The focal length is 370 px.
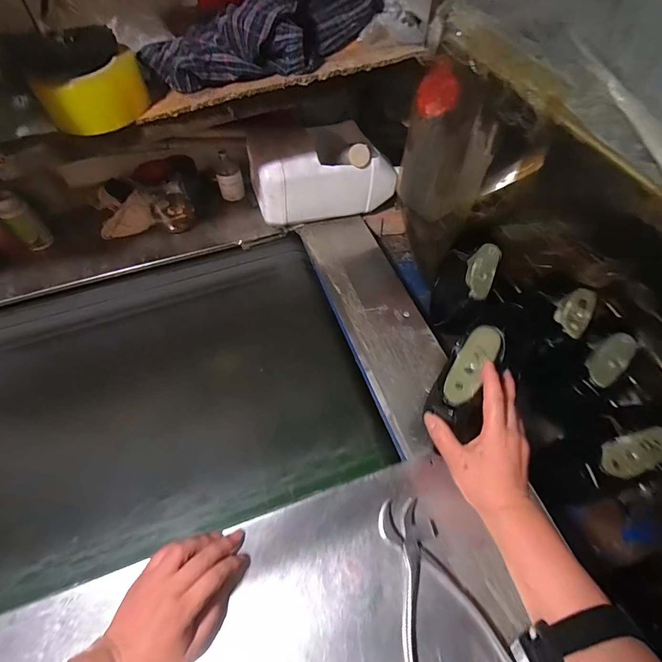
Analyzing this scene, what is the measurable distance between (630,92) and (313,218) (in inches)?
19.75

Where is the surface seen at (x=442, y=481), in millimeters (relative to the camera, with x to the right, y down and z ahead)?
(140, 189, 460)

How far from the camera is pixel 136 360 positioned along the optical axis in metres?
0.673

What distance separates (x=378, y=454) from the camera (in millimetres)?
498

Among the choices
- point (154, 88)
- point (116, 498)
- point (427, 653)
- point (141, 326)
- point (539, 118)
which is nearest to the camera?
point (427, 653)

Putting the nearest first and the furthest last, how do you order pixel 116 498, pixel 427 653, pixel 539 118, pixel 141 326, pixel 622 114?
pixel 622 114 < pixel 427 653 < pixel 539 118 < pixel 116 498 < pixel 141 326

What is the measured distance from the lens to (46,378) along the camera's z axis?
679 mm

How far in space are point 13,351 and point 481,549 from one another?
0.777 metres

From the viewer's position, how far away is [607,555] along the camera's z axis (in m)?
0.478

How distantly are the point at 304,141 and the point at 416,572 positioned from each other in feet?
2.214

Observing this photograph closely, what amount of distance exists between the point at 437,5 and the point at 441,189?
0.810 ft

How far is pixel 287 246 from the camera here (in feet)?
2.360

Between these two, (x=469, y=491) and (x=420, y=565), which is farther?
(x=420, y=565)

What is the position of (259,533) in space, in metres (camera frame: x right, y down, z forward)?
(-0.084, 0.237, 0.429)

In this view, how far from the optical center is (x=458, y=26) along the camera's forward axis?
1.548 ft

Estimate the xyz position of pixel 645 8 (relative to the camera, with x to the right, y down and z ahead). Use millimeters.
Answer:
(249, -255, 290)

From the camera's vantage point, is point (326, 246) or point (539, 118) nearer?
point (539, 118)

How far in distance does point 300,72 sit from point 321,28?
0.133m

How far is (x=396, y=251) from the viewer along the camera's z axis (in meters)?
0.782

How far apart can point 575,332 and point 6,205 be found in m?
0.949

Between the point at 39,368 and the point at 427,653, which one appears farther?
the point at 39,368

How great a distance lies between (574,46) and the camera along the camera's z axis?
1.147 ft

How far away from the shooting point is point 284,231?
728mm
